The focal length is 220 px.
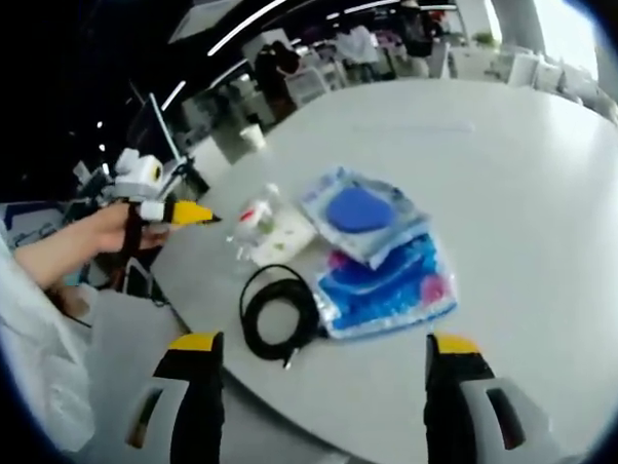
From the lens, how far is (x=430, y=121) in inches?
16.41

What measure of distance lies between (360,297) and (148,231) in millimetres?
311

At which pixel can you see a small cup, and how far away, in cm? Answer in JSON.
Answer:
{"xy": [253, 136], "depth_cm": 69.7}

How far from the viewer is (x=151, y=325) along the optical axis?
0.951 ft

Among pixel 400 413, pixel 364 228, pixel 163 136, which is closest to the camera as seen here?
pixel 400 413

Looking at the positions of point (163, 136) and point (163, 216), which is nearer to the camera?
point (163, 216)

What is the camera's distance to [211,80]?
367.4cm

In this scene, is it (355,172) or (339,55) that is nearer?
(355,172)

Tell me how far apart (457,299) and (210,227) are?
506mm

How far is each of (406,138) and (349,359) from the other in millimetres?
431

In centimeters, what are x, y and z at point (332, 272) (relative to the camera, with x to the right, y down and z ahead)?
(2.6, 4.6, 24.0)

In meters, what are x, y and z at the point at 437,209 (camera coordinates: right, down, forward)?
(0.172, -0.031, 0.254)

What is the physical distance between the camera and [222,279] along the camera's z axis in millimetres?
345

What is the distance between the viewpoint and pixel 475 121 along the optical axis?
35.3 centimetres

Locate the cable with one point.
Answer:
(280, 314)

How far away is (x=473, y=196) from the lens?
24.0 centimetres

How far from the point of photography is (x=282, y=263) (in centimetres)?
31.0

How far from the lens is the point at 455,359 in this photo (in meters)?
0.06

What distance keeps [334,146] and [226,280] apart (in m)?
0.38
